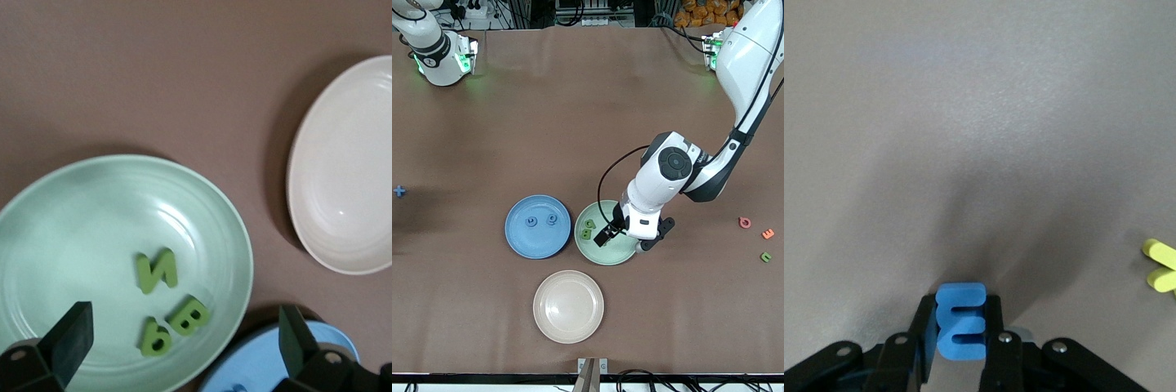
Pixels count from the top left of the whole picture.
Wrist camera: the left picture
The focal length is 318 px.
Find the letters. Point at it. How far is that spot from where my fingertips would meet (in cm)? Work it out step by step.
Where the fingertips would meet: at (186, 319), depth ≈ 16.4 cm
Letters: at (183, 331), depth ≈ 26.7 cm
Forward = object depth - fingertip depth = 26.7 - 16.4 = 10.3 cm
Right of the fingertips ≈ -0.9 cm
Down from the fingertips ≈ 4.9 cm
Total distance = sqrt(forward^2 + right^2 + down^2) = sqrt(10.3^2 + (-0.9)^2 + 4.9^2) = 11.4 cm
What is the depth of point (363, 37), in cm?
27.9
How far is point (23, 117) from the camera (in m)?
0.204
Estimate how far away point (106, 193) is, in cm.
22.6
